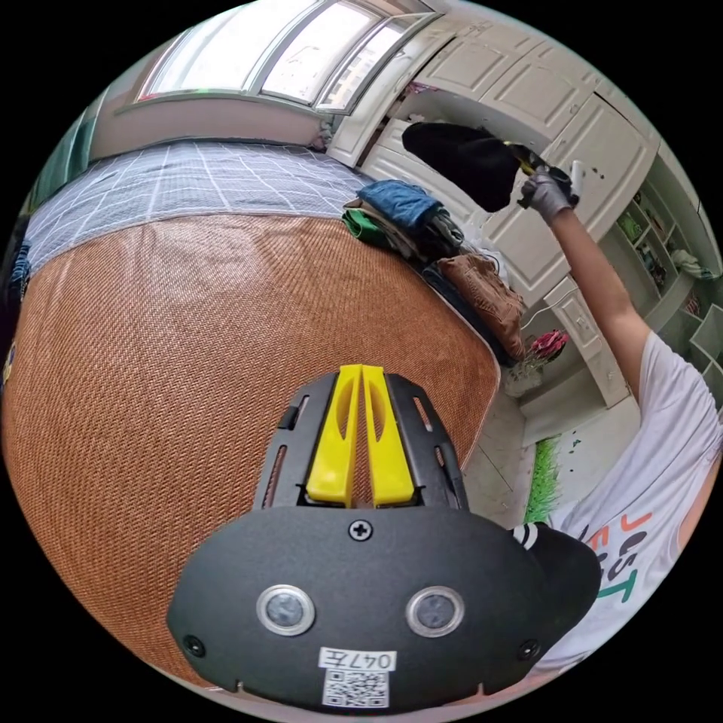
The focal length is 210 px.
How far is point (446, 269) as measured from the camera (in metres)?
0.615

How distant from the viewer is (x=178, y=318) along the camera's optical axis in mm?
228

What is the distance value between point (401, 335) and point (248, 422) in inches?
13.64

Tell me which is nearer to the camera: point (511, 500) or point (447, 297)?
point (447, 297)

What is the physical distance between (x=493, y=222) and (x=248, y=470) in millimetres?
1727

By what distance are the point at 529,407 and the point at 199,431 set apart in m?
2.539

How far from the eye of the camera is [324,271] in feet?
1.509

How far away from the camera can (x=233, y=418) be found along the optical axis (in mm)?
208

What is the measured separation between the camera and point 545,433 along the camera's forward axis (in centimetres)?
143.9

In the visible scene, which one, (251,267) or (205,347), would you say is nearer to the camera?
(205,347)

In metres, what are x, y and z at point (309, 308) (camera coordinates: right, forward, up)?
(-0.097, 0.367, 0.107)

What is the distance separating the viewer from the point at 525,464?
1319mm

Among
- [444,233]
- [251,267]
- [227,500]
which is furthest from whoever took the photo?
[444,233]

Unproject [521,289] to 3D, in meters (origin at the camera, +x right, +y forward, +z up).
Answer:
(1.078, 1.156, 0.533)

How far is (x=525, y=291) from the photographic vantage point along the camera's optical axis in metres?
1.142

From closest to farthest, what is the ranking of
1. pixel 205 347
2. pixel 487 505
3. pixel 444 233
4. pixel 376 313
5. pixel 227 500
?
pixel 227 500, pixel 205 347, pixel 376 313, pixel 444 233, pixel 487 505

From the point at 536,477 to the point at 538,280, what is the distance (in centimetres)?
139.7

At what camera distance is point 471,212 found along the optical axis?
112.8 cm

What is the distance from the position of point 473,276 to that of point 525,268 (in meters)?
0.913

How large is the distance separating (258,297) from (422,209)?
63.0cm

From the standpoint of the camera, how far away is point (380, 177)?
1.387 metres

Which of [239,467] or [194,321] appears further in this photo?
[194,321]

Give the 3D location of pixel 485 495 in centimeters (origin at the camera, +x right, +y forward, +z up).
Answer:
(78.2, 108.8, -81.8)
